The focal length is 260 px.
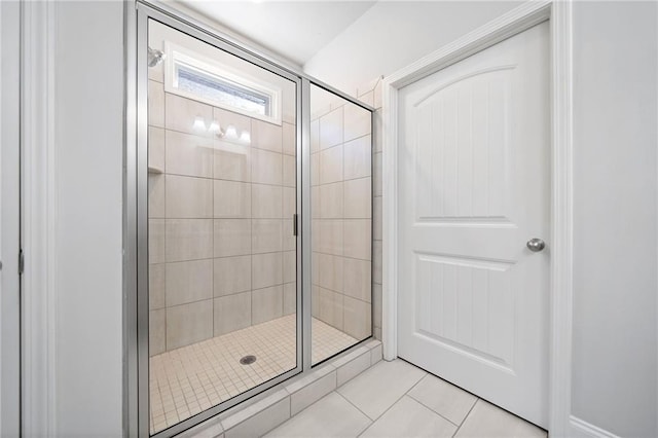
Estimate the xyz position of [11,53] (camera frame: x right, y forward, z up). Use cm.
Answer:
(-76, 61, 40)

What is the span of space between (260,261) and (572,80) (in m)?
1.79

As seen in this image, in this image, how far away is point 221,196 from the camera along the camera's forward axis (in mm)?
1639

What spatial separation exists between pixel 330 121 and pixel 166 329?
1.62 meters

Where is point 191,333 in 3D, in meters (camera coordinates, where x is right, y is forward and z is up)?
(-0.87, 1.62, -0.73)

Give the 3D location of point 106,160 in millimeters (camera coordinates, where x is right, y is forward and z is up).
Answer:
(-625, 719, 163)

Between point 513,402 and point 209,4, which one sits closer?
point 513,402

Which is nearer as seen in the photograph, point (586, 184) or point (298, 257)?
point (586, 184)

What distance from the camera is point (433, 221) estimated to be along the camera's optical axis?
149 centimetres

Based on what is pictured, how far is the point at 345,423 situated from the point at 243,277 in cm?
104

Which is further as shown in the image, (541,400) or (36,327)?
(541,400)

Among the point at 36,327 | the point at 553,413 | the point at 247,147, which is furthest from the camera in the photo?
the point at 247,147

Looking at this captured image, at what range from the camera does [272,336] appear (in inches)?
67.4

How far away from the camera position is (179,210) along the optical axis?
1.49 meters

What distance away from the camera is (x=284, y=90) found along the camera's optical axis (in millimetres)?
1476

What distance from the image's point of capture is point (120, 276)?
0.75 m

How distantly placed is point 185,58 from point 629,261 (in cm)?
212

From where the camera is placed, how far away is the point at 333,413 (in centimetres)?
121

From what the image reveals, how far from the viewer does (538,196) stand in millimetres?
1128

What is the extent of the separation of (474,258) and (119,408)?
5.00ft

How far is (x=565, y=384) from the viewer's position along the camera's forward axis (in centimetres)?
102

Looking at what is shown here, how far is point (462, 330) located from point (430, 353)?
26 centimetres

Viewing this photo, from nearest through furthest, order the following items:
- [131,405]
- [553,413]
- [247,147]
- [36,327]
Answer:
[36,327]
[131,405]
[553,413]
[247,147]
